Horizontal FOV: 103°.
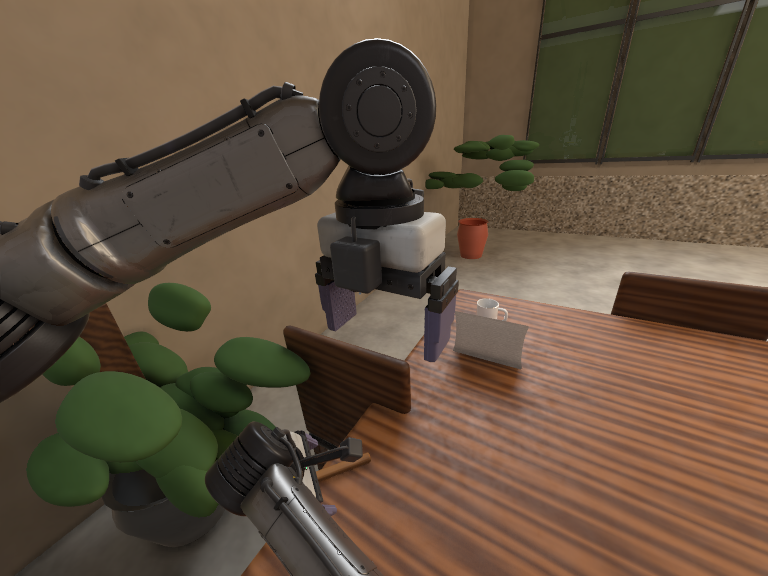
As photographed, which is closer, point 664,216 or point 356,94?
point 356,94

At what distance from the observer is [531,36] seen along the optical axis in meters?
4.089

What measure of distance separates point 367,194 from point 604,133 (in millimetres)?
5328

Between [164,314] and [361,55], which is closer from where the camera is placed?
[361,55]

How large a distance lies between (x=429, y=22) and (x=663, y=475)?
14.162 feet

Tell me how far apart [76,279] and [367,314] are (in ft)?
8.807

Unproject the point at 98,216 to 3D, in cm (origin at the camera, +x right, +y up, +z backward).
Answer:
(-18.6, 4.7, -19.8)

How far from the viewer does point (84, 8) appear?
1111mm

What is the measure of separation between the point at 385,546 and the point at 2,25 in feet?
5.996

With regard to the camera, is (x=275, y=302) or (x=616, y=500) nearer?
(x=616, y=500)

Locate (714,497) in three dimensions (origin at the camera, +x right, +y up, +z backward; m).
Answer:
(0.645, -0.409, -0.594)

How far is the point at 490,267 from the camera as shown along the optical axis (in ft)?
12.195

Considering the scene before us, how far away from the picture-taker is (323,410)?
1.020m

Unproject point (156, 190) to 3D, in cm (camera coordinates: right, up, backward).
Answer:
(-14.7, 6.3, -19.6)

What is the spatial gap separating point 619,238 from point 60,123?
5642mm

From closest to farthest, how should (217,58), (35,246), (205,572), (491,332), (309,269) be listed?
(35,246)
(491,332)
(205,572)
(217,58)
(309,269)

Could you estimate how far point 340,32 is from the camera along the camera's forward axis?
223.4 cm

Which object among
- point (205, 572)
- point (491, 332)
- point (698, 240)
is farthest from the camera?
point (698, 240)

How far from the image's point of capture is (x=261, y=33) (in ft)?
5.613

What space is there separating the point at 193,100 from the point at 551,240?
4557mm

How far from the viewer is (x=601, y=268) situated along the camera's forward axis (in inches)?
137.56

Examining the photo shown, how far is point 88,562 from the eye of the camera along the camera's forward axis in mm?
1226

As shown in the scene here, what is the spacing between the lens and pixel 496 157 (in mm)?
3477
